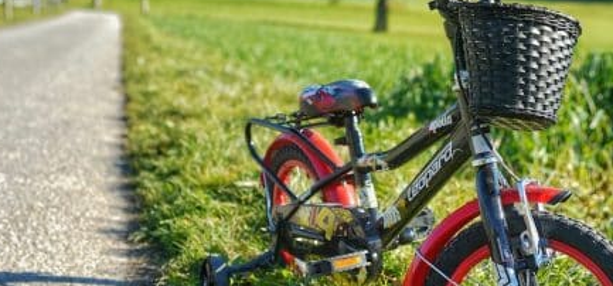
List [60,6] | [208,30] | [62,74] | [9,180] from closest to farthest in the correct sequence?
[9,180], [62,74], [208,30], [60,6]

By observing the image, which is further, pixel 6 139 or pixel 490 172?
pixel 6 139

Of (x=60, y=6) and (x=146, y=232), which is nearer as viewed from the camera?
(x=146, y=232)

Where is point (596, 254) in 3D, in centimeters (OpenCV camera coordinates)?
(77, 30, 235)

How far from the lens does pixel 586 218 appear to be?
4.70 meters

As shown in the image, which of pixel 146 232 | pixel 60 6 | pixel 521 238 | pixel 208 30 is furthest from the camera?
pixel 60 6

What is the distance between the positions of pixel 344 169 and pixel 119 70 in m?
10.4

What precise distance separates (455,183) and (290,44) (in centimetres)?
1541

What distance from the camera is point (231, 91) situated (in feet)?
29.8

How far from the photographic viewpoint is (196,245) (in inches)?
156

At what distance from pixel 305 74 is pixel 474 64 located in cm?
1084

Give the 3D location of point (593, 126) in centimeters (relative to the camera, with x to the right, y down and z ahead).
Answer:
(209, -12, 645)

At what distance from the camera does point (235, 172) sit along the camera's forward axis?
5306 millimetres

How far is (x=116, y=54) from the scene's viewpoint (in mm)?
16697

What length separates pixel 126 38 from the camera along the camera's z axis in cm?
2159

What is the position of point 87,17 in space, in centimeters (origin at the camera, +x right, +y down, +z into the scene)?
(-1040, -594, 4121)

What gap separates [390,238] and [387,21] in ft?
148

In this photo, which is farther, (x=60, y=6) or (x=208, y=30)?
(x=60, y=6)

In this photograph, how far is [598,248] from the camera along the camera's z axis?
2346 mm

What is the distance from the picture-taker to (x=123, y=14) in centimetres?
4962

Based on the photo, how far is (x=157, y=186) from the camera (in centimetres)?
514

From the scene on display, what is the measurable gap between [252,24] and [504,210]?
35989mm

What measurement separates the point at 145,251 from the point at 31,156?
2314 mm
